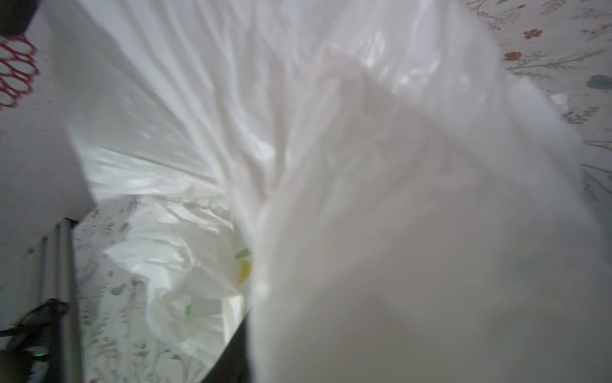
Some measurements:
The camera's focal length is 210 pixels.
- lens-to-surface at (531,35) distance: 9.5 in.
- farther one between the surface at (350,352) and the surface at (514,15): The surface at (514,15).
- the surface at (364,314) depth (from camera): 3.9 in.
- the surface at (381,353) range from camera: 2.5 in.
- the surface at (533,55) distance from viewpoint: 8.9 in.
